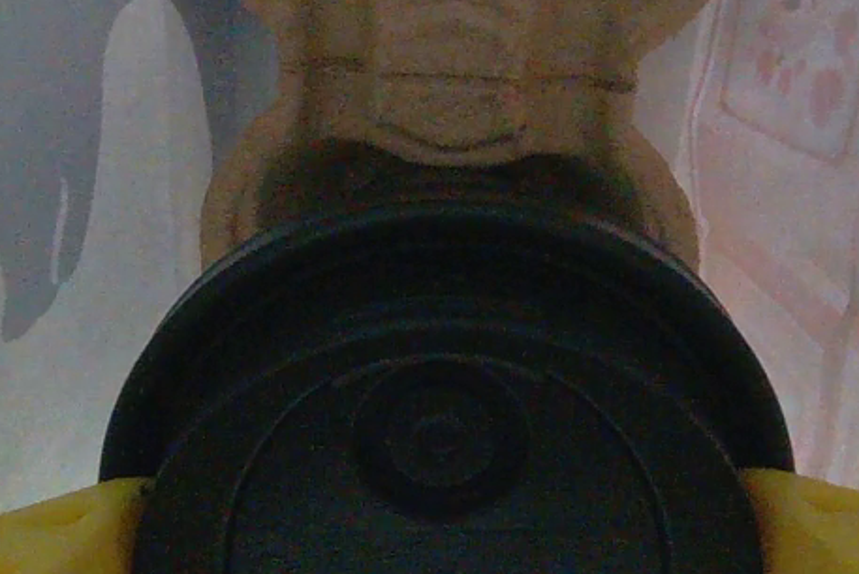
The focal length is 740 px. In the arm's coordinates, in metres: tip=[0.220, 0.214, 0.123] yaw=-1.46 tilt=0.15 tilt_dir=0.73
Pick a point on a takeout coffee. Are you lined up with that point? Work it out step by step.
Takeout coffee: pixel (440, 418)
Spot straight below the gripper: (446, 508)
Offset right in the picture ~ 0.000 m
Offset up in the picture ~ 0.022 m
Picture right, in the arm's axes = (cos(yaw), sin(yaw)) = (cos(-1.46), sin(-1.46)) = (0.111, -0.994)
Picture up, in the arm's axes = (-sin(yaw), cos(yaw)) = (0.994, 0.111)
Move = offset right * picture right + offset up * picture up = 0.000 * (0.111, -0.994) + 0.022 * (0.994, 0.111) = (0.022, 0.002) m
Goal = tip + move = (0.220, 0.214) + (0.022, 0.002) = (0.242, 0.216) m
Length of the move = sqrt(0.022**2 + 0.002**2) = 0.022 m
Lined up (within 0.02 m)? 0.022 >= 0.02, so no
